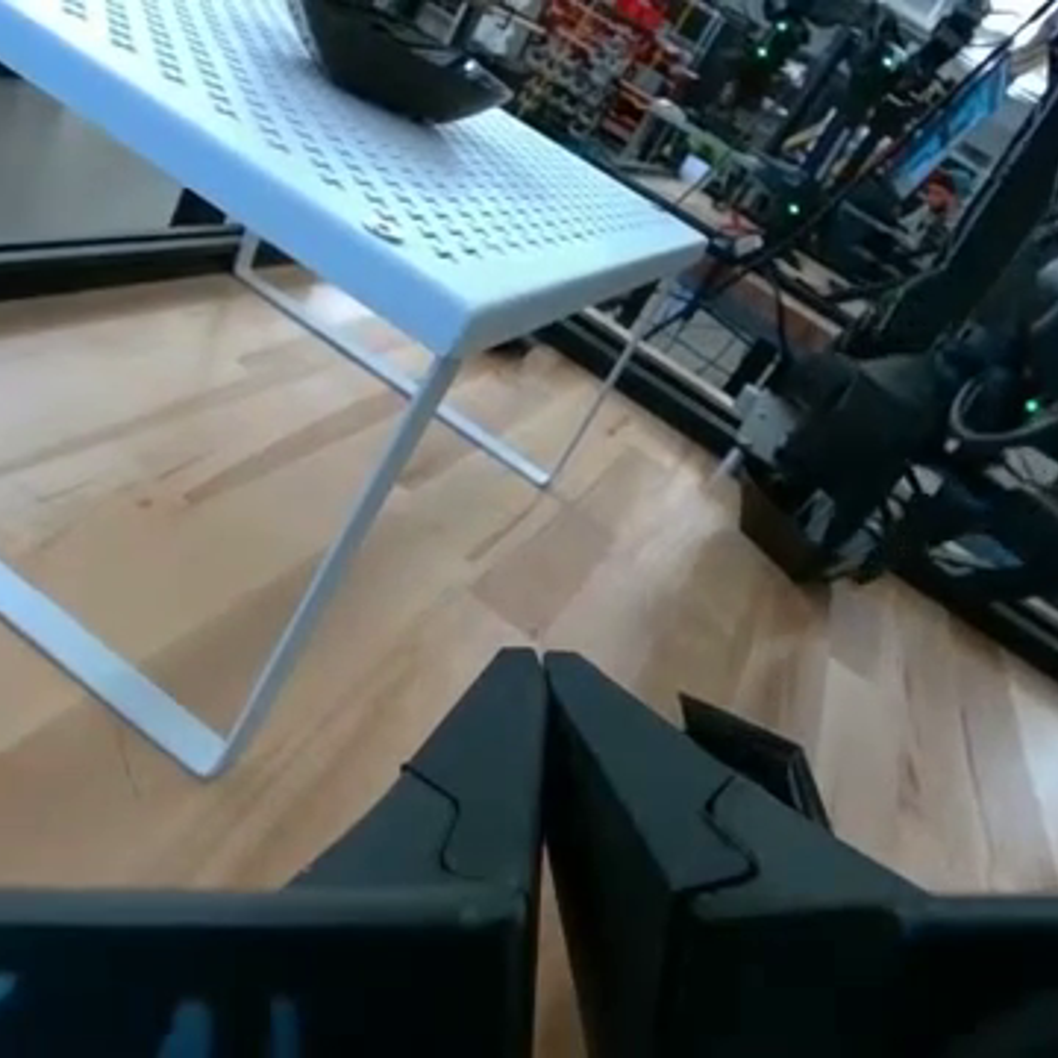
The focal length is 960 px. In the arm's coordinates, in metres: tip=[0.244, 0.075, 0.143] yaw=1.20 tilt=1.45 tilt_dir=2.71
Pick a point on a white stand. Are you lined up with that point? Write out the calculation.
White stand: at (389, 216)
Going straight down, the gripper lands: below the image
Gap right in the image ≈ -0.040 m
Gap up in the image ≈ 0.134 m
Image right, in the arm's axes = (cos(yaw), sin(yaw)) = (cos(1.20), sin(1.20)) = (0.362, 0.932)
Image up, in the arm's axes = (-sin(yaw), cos(yaw)) = (-0.932, 0.362)
Move = gap right × image right + gap up × image up = -0.040 × (0.362, 0.932) + 0.134 × (-0.932, 0.362) = (-0.139, 0.011) m
Target = tip + move = (0.244, 0.075) + (-0.139, 0.011) = (0.105, 0.086) m
Length of the move = √((-0.139)² + 0.011²) = 0.139 m
Lined up (within 0.02 m)? 0.139 ≥ 0.02, so no
